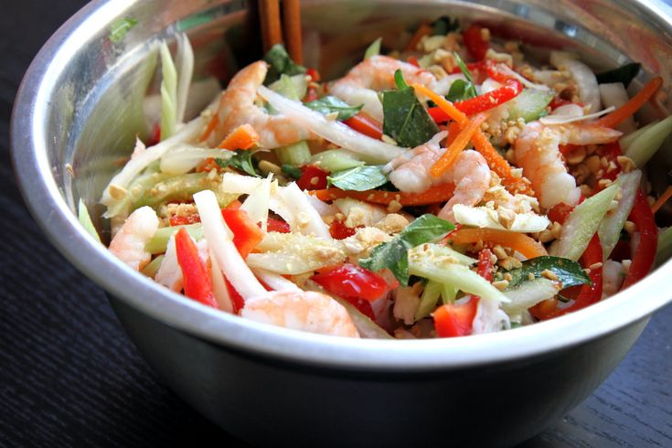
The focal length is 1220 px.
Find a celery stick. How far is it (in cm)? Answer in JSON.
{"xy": [620, 212], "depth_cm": 49.5}
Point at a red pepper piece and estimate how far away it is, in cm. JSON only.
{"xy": [645, 240], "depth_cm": 48.8}
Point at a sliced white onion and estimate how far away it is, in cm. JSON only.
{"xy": [330, 128], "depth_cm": 52.3}
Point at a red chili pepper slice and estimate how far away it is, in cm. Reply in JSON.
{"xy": [193, 270], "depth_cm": 44.2}
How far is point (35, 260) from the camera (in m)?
0.569
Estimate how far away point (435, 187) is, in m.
0.491
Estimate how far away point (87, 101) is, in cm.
51.0
